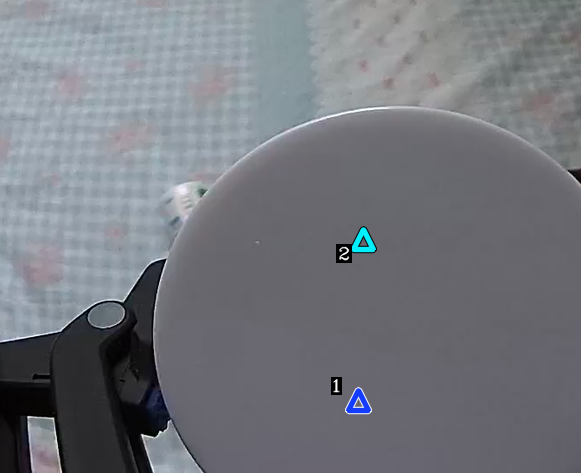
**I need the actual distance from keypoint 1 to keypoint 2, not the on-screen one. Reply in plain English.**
Between keypoint 1 and keypoint 2, the distance is 0.022 m.

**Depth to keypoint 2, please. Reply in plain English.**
The camera is separated from keypoint 2 by 0.071 m.

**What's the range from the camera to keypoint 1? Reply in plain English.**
In camera coordinates, keypoint 1 has a depth of 0.070 m.

